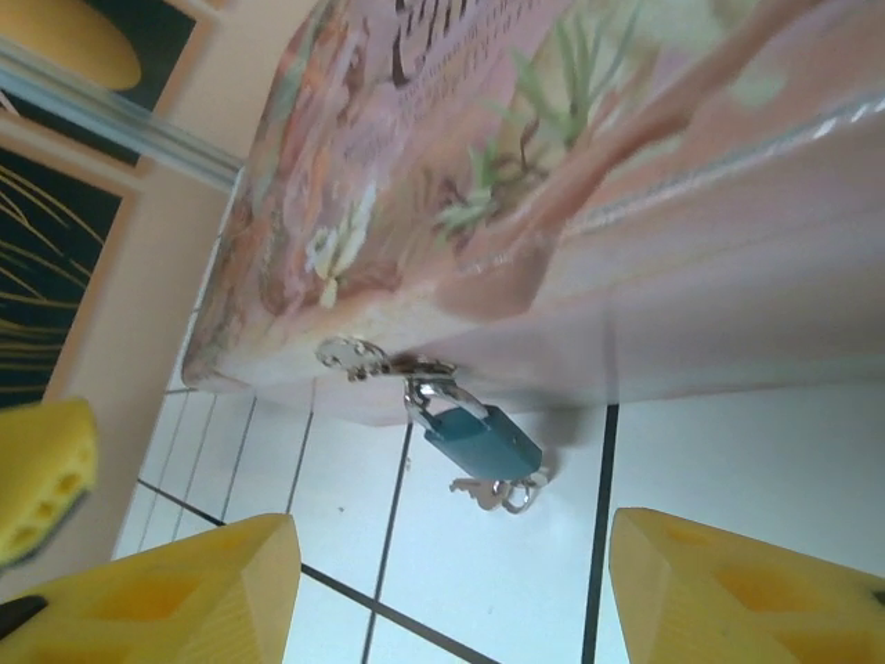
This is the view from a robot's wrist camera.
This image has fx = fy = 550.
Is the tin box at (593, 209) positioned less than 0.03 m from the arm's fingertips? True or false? False.
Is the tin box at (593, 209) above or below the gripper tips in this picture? Above.
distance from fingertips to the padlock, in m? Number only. 0.054
